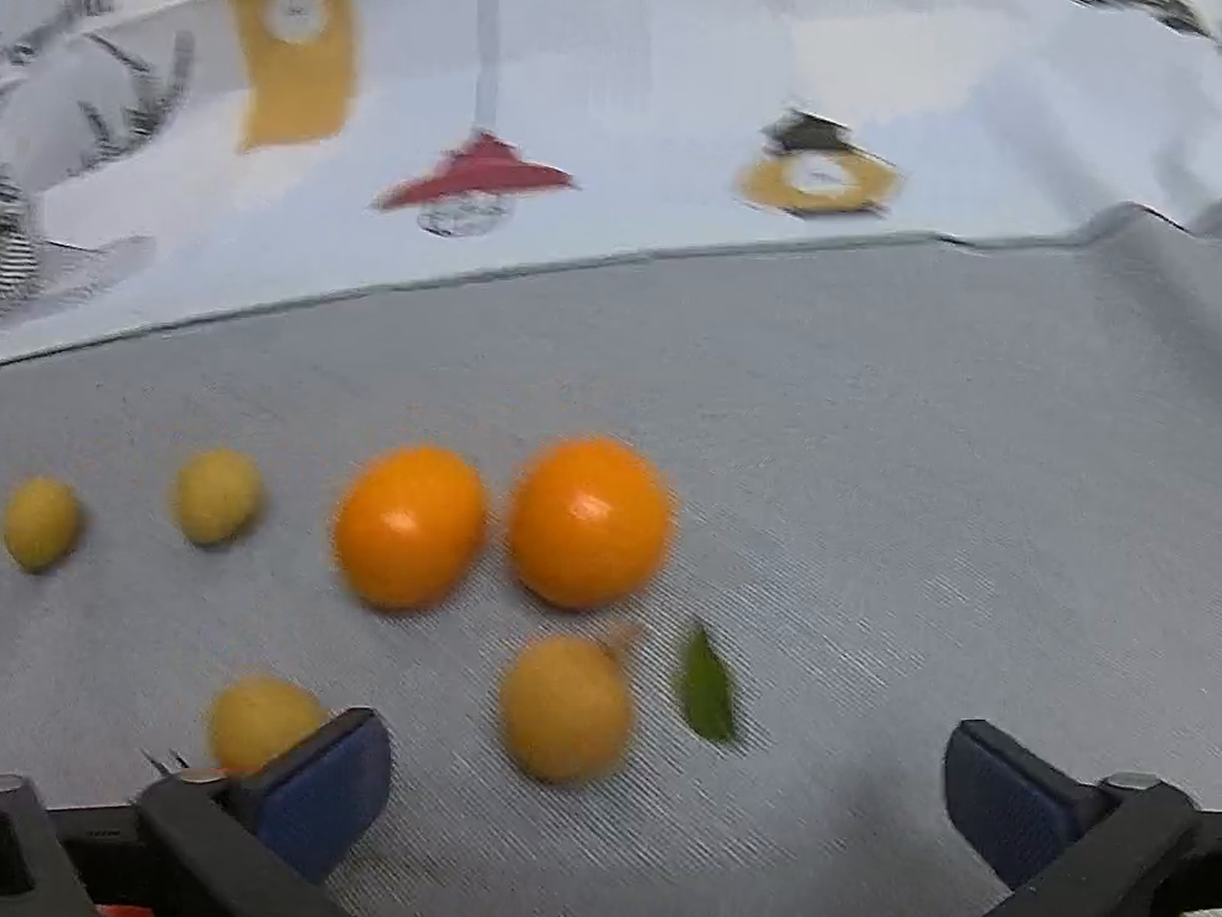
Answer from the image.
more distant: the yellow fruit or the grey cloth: The grey cloth
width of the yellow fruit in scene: 1.1 inches
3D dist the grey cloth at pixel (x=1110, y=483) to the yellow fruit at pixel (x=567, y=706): 5.9 inches
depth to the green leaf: 7.8 inches
